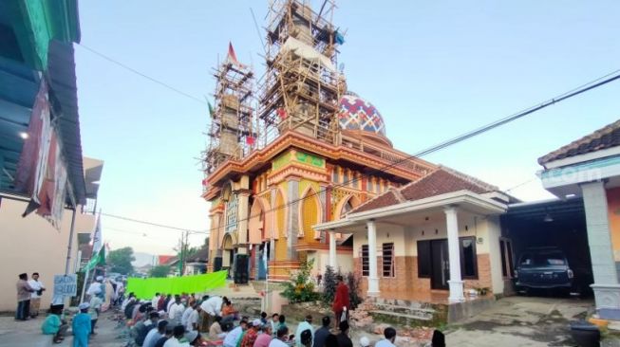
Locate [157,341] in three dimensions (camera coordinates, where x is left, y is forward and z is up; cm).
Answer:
(293, 723, -323)

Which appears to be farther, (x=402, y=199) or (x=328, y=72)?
(x=328, y=72)

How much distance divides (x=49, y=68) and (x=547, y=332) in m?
10.6

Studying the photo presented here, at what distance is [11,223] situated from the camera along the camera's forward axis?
16516 millimetres

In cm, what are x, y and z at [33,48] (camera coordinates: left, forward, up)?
(255, 349, 115)

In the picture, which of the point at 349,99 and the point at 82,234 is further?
the point at 349,99

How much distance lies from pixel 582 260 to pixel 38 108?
55.9 ft

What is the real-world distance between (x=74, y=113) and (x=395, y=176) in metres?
20.9

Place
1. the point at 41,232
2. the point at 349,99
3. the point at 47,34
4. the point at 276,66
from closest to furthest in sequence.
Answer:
the point at 47,34 < the point at 41,232 < the point at 276,66 < the point at 349,99

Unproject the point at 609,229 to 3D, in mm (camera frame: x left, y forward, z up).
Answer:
(-6427, 8117, -1214)

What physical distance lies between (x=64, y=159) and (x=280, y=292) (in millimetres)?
9586

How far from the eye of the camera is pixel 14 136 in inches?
247

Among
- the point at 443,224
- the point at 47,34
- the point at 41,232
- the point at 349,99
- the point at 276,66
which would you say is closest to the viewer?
the point at 47,34

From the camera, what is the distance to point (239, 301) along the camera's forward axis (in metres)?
17.3

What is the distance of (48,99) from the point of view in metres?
5.26

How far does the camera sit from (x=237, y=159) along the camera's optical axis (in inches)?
1043

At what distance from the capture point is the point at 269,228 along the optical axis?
2138 centimetres

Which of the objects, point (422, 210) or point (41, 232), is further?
point (41, 232)

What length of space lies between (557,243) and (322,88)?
16.1m

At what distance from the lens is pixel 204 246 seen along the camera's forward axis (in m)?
60.6

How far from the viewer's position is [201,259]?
43.0 metres

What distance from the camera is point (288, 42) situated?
79.0 ft

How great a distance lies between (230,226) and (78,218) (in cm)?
947
